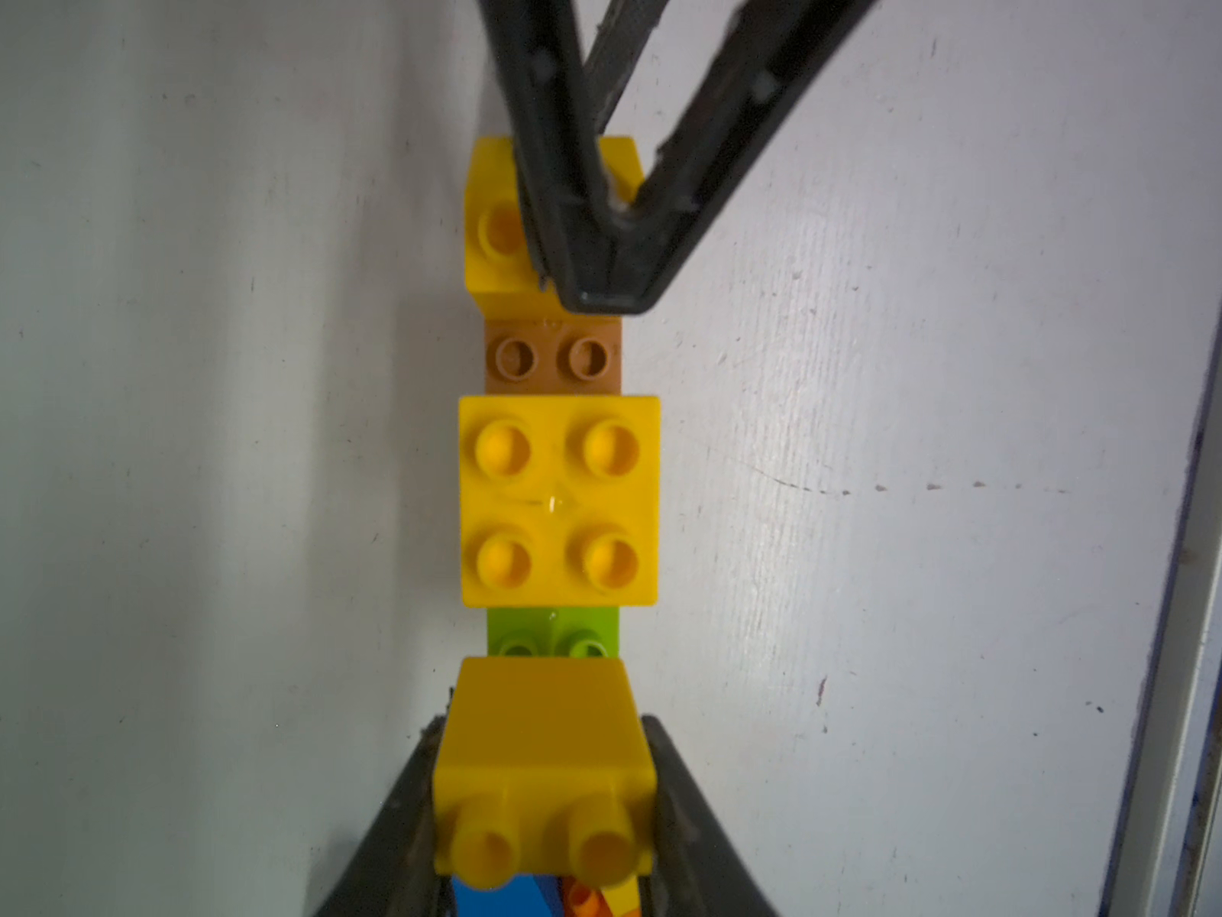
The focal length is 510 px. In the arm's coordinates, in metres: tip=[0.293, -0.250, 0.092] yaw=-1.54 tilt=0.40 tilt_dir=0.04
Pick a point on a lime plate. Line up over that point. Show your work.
Lime plate: pixel (551, 630)
Spot straight below the gripper: (547, 743)
Offset right in the image ≈ 0.000 m
Offset up in the image ≈ 0.015 m
Image right, in the arm's axes = (cos(yaw), sin(yaw)) = (cos(-1.54), sin(-1.54)) = (0.031, -1.000)
Image up, in the arm's axes = (-sin(yaw), cos(yaw)) = (1.000, 0.031)
Move = offset right * image right + offset up * image up = 0.000 * (0.031, -1.000) + 0.015 * (1.000, 0.031) = (0.015, 0.000) m
Goal = tip + move = (0.293, -0.250) + (0.015, 0.000) = (0.308, -0.250) m
Length of the move = sqrt(0.015^2 + 0.000^2) = 0.015 m
Already lined up (within 0.02 m)? 0.015 < 0.02, so yes
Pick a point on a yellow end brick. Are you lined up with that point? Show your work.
Yellow end brick: pixel (541, 762)
Spot straight below the gripper: (547, 743)
Offset right in the image ≈ -0.001 m
Offset up in the image ≈ 0.012 m, after correcting for the viewing angle (in raw pixels, the point is below the landing spot)
Image right, in the arm's axes = (cos(yaw), sin(yaw)) = (cos(-1.54), sin(-1.54)) = (0.031, -1.000)
Image up, in the arm's axes = (-sin(yaw), cos(yaw)) = (1.000, 0.031)
Move = offset right * image right + offset up * image up = -0.001 * (0.031, -1.000) + 0.012 * (1.000, 0.031) = (0.012, 0.001) m
Goal = tip + move = (0.293, -0.250) + (0.012, 0.001) = (0.305, -0.249) m
Length of the move = sqrt(0.012^2 + 0.001^2) = 0.012 m
Lined up (within 0.02 m)? 0.012 < 0.02, so yes
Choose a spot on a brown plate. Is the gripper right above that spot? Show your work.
Brown plate: pixel (551, 356)
Spot straight below the gripper: (547, 743)
Offset right in the image ≈ 0.001 m
Offset up in the image ≈ 0.067 m
Image right, in the arm's axes = (cos(yaw), sin(yaw)) = (cos(-1.54), sin(-1.54)) = (0.031, -1.000)
Image up, in the arm's axes = (-sin(yaw), cos(yaw)) = (1.000, 0.031)
Move = offset right * image right + offset up * image up = 0.001 * (0.031, -1.000) + 0.067 * (1.000, 0.031) = (0.067, 0.001) m
Goal = tip + move = (0.293, -0.250) + (0.067, 0.001) = (0.360, -0.249) m
Length of the move = sqrt(0.067^2 + 0.001^2) = 0.067 m
Lined up (within 0.02 m)? 0.067 >= 0.02, so no
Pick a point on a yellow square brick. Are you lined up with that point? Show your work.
Yellow square brick: pixel (560, 501)
Spot straight below the gripper: (547, 743)
Offset right in the image ≈ 0.002 m
Offset up in the image ≈ 0.043 m
Image right, in the arm's axes = (cos(yaw), sin(yaw)) = (cos(-1.54), sin(-1.54)) = (0.031, -1.000)
Image up, in the arm's axes = (-sin(yaw), cos(yaw)) = (1.000, 0.031)
Move = offset right * image right + offset up * image up = 0.002 * (0.031, -1.000) + 0.043 * (1.000, 0.031) = (0.043, -0.001) m
Goal = tip + move = (0.293, -0.250) + (0.043, -0.001) = (0.336, -0.251) m
Length of the move = sqrt(0.043^2 + (-0.001)^2) = 0.043 m
Lined up (within 0.02 m)? 0.043 >= 0.02, so no
